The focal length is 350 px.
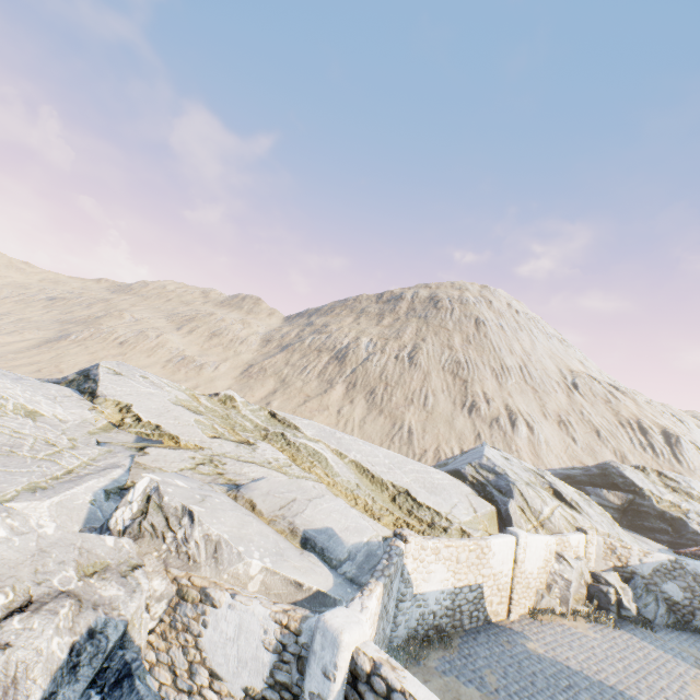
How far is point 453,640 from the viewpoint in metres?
11.6

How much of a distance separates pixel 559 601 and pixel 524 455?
33672 millimetres

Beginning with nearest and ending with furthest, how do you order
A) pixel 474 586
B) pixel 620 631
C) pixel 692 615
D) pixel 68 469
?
pixel 68 469, pixel 474 586, pixel 620 631, pixel 692 615

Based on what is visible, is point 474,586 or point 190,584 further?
point 474,586

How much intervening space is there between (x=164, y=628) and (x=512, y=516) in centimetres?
1743

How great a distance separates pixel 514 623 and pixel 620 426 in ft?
184

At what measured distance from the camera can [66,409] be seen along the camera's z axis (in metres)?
12.2

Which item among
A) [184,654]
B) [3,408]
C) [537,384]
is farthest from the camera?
[537,384]

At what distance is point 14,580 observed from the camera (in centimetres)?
492

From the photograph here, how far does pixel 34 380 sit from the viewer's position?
15188mm

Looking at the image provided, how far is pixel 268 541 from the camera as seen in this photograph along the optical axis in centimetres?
833

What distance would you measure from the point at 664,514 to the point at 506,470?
16.2m

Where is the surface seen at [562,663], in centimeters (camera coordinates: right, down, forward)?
(706, 1040, 1162)

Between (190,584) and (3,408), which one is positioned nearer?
(190,584)

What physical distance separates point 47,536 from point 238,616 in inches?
135

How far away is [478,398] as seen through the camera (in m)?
55.7

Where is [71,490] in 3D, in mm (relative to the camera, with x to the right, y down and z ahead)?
(-6729, 3398, 8461)

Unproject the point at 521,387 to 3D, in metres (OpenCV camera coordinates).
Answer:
(29.71, 6.55, 60.75)

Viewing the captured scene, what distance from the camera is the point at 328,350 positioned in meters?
71.6

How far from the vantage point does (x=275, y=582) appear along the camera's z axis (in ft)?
24.2

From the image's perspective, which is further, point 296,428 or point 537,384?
point 537,384

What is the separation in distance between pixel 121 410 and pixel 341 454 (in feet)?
31.4

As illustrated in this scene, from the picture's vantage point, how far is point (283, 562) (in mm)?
7883
